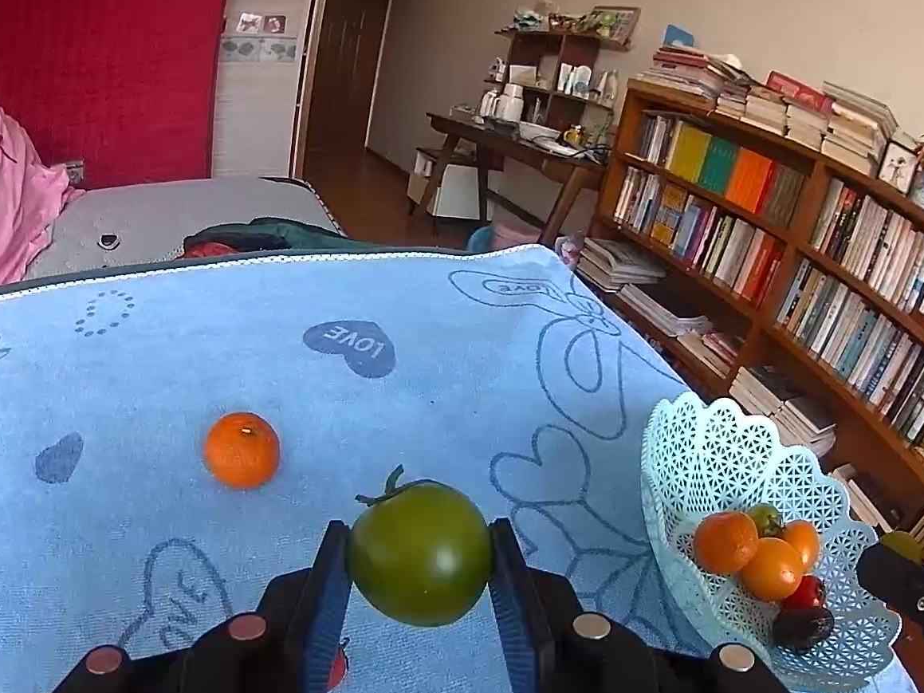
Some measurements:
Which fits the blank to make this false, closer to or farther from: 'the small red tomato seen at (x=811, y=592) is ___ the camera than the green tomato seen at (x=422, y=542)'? closer to
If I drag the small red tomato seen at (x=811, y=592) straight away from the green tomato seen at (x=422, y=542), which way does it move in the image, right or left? right
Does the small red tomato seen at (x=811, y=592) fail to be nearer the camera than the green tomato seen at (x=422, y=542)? yes
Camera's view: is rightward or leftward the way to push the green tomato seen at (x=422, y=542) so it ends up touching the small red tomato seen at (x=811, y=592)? rightward
